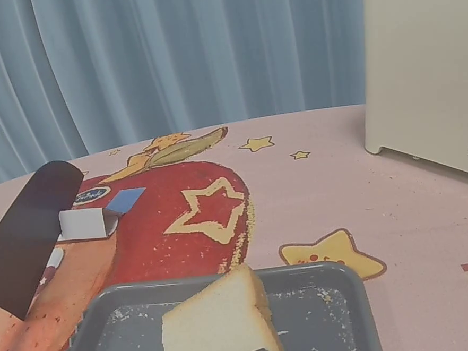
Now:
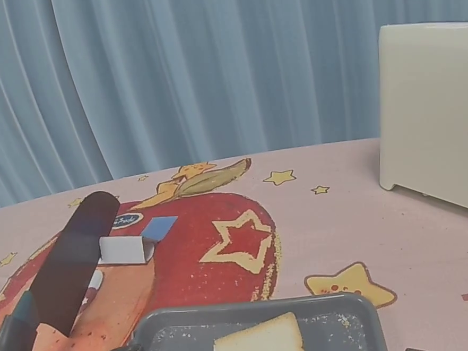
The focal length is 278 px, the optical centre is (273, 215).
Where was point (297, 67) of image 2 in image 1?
[280, 38]
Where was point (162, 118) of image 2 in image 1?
[140, 94]
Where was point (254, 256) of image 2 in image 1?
[224, 225]
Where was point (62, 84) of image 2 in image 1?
[37, 63]
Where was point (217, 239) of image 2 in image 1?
[185, 208]
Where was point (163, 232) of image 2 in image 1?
[129, 205]
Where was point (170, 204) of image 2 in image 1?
[139, 176]
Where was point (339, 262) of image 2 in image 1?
[320, 230]
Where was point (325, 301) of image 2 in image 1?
[301, 271]
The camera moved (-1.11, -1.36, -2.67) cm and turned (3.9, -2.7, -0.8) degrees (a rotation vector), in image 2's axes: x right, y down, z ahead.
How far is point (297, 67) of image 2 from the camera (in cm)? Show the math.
Match in image 1: (280, 38)
Lens distortion: too large to triangulate
Depth by eye ≈ 78.7 cm
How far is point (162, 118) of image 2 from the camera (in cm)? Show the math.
Match in image 1: (140, 94)
Lens distortion: too large to triangulate
Depth by eye ≈ 94.5 cm
